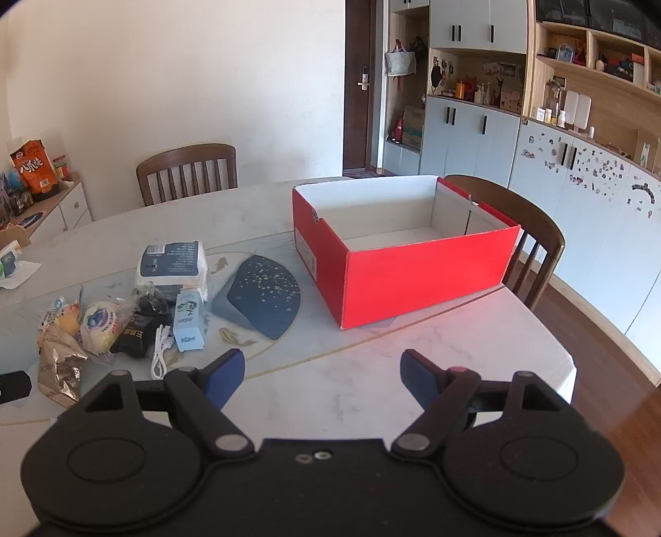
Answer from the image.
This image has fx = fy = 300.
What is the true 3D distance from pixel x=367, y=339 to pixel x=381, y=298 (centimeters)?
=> ~4.9cm
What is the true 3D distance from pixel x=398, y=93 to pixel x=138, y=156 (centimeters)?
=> ~264.1cm
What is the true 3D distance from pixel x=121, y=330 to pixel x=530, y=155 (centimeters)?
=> ~217.0cm
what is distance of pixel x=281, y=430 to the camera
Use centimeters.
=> Roughly 25.6cm.
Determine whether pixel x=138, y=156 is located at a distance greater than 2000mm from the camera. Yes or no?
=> No
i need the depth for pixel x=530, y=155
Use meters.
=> I'd estimate 1.525m.
